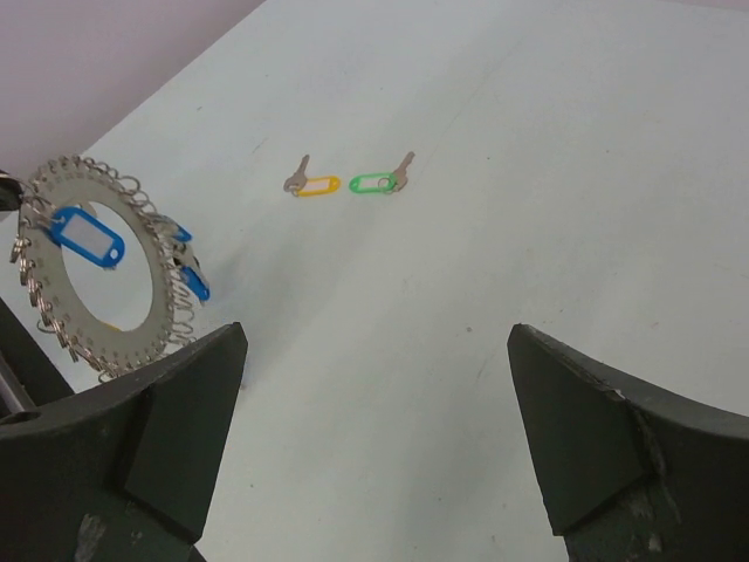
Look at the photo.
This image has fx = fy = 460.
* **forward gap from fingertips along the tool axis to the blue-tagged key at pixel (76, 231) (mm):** 105
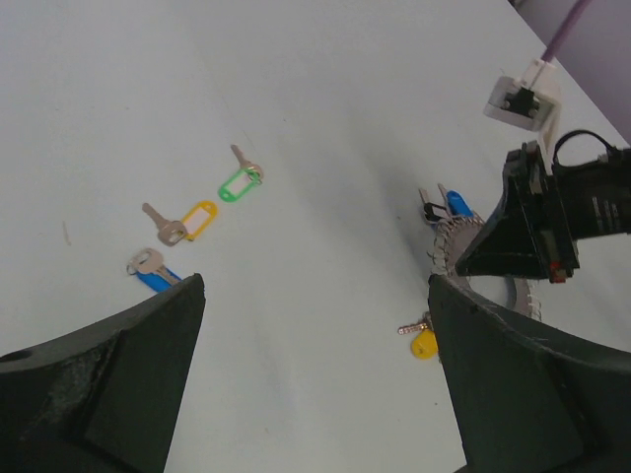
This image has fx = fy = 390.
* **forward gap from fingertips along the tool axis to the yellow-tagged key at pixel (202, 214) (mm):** 180
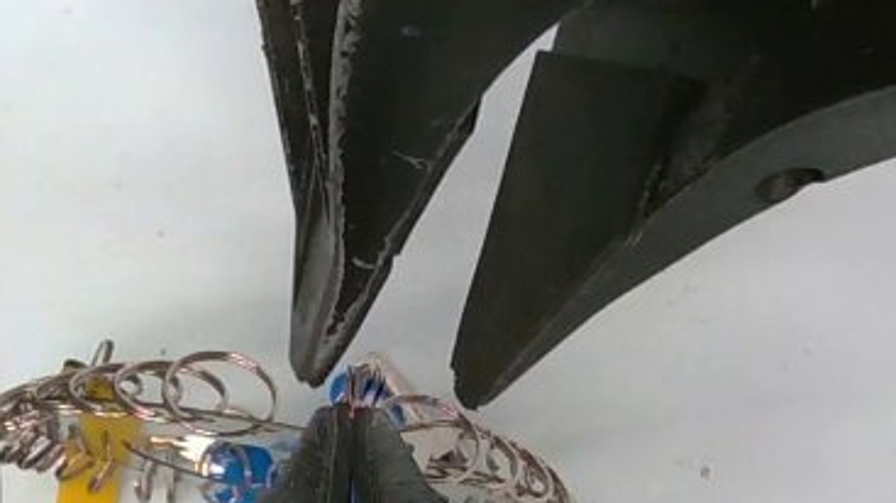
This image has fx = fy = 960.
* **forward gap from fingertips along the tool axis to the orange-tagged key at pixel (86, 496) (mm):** 68
